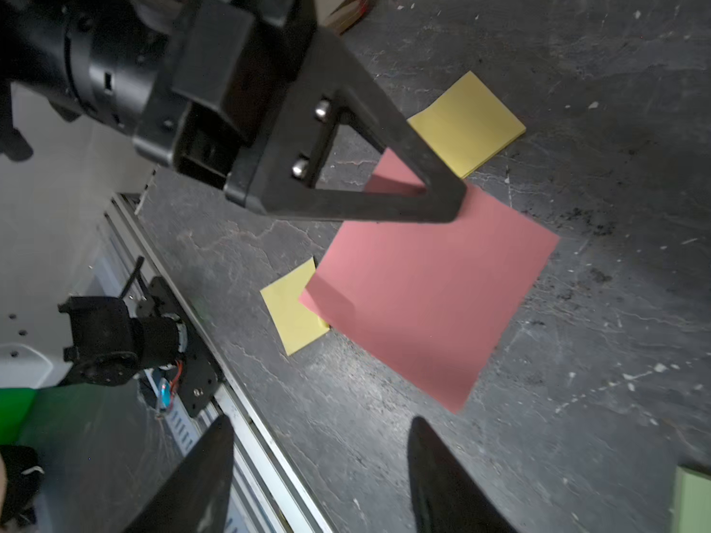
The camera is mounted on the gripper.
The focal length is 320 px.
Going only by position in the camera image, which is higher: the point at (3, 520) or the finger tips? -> In the camera image, the finger tips appear higher than the point at (3, 520).
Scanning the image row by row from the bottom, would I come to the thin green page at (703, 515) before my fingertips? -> Yes.
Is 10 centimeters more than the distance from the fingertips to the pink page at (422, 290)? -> yes
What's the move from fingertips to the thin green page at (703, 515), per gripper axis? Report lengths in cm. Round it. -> Go 23 centimeters right, 13 centimeters down and 5 centimeters forward.
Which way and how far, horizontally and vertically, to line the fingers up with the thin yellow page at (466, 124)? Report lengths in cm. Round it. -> Shift 13 centimeters right and 5 centimeters up.
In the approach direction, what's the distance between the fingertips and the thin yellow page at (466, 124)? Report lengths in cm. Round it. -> Around 25 centimeters forward.
